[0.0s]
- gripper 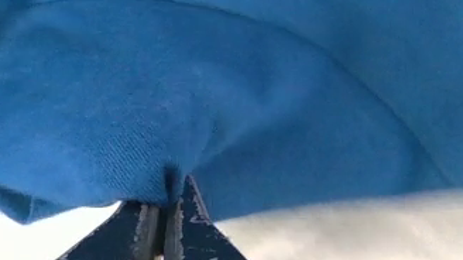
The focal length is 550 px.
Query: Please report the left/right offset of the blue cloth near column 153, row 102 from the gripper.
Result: Left: 0.2 inches.
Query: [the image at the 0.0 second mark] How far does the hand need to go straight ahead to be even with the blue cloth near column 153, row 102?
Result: 0.7 inches.
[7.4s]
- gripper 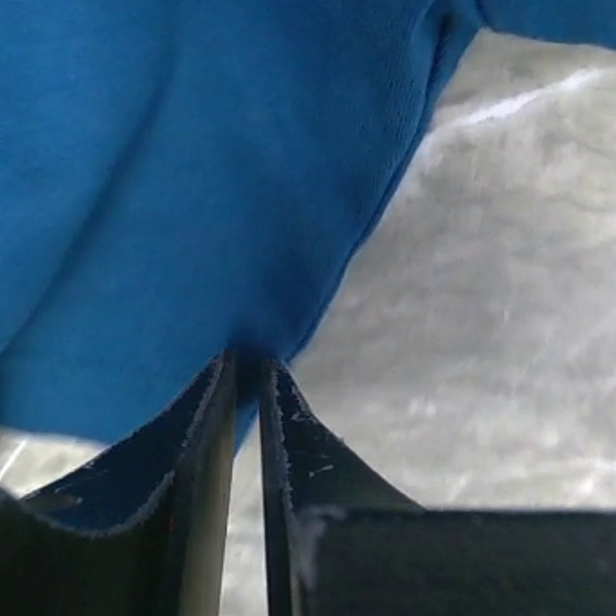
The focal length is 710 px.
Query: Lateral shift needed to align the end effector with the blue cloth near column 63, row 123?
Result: Left: 1.3 inches.
